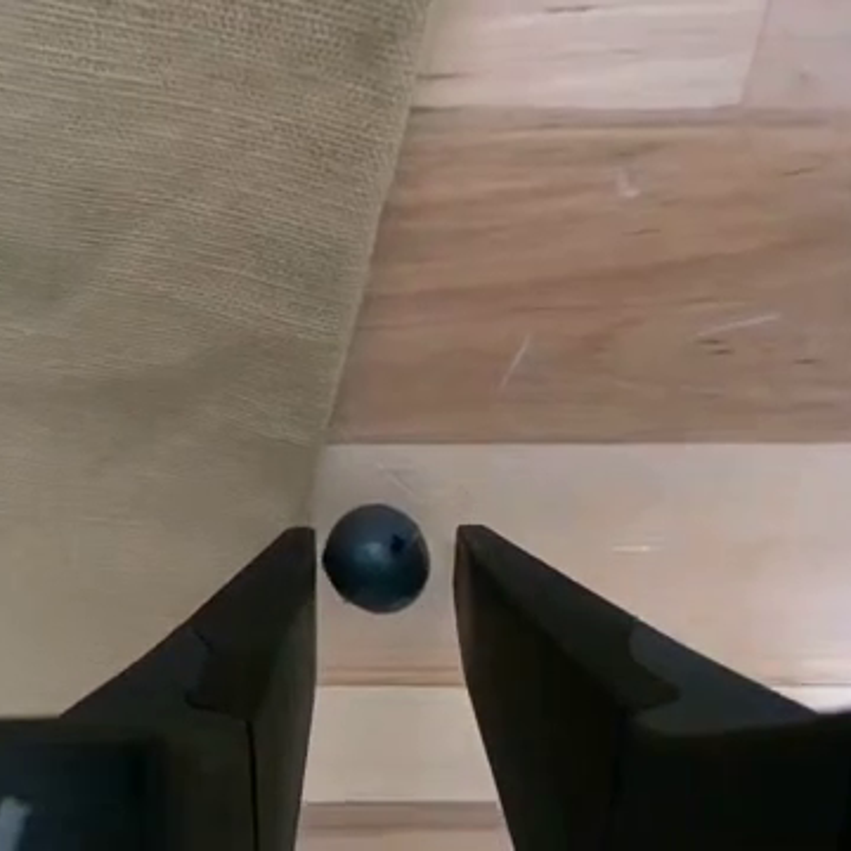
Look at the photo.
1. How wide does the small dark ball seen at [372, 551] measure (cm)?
1.5 cm.
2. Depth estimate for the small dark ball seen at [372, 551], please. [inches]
4.2 in.
